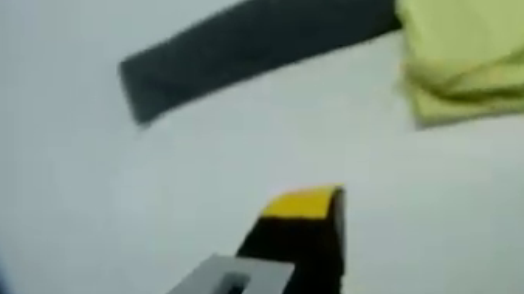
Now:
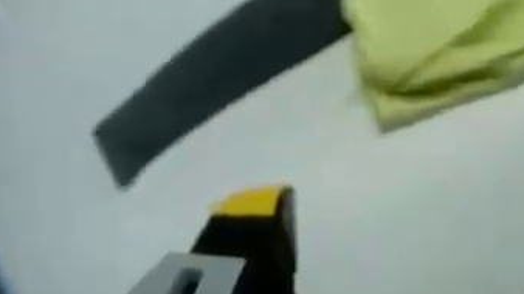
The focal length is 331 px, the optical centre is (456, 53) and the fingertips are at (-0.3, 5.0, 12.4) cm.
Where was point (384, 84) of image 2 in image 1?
[429, 85]
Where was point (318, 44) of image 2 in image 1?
[368, 33]
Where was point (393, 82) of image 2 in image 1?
[437, 85]
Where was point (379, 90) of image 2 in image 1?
[422, 89]
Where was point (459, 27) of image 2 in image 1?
[503, 45]
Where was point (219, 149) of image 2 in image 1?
[254, 112]
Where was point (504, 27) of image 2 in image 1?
out of view
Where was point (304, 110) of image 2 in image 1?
[346, 93]
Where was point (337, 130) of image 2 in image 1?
[375, 118]
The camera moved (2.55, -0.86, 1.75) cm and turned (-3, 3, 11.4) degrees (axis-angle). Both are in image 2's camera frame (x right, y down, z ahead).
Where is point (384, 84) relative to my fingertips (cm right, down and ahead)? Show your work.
Same point in image 1: (429, 85)
Lens distortion: small
With the camera's turn undone = (429, 85) rotated by (3, -3, -11.4) degrees = (417, 74)
Parallax in x = 417 − 384 = 33 px
Pixels from centre = 417 − 456 = -39 px
Depth = (focal length × move right − pixels from centre × move ahead) / parallax = (331 × 2.55 − (-39) × 1.75) / 33 = (844.05 − (-68.25)) / 33 = 912.3 / 33 = 27.6 cm
Right of the camera ≈ -6.1 cm
Down from the camera ≈ 2.7 cm
Offset = (right, down, depth) − fingertips = (-6.1, 2.7, 27.6) − (-0.3, 5.0, 12.4) = (-5.8, -2.3, 15.2) cm
Between the fingers? no
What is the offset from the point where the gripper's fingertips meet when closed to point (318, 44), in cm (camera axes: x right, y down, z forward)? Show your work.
Same point in image 1: (368, 33)
Lens distortion: too large to triangulate
Depth by eye ≈ 31.2 cm
Right of the camera ≈ -13.9 cm
Down from the camera ≈ -0.9 cm
Offset = (right, down, depth) − fingertips = (-13.9, -0.9, 31.2) − (-0.3, 5.0, 12.4) = (-13.6, -5.9, 18.8) cm
Between the fingers? no
